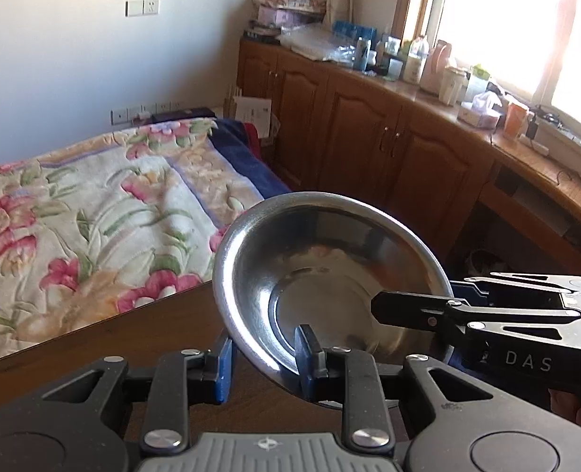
Q1. In three-dimensional space, how far apart are the dark wooden table at pixel x=76, y=351 and the floral quilt at pixel x=53, y=229, in mm?
A1. Approx. 619 millimeters.

Q2. What's the extra depth of the floral quilt at pixel x=53, y=229 beyond the dark wooden table at pixel x=76, y=351, in mm?
A2. Approx. 468 millimeters.

Q3. Not the pixel distance, the real one: how far is the spot at pixel x=68, y=84 from the steel bowl at pixel x=326, y=257, in mm?
A3. Approx. 1786 millimeters.

Q4. Depth to the spot at pixel x=549, y=211, please. Give it in mm.
A4. Approx. 880 millimeters.

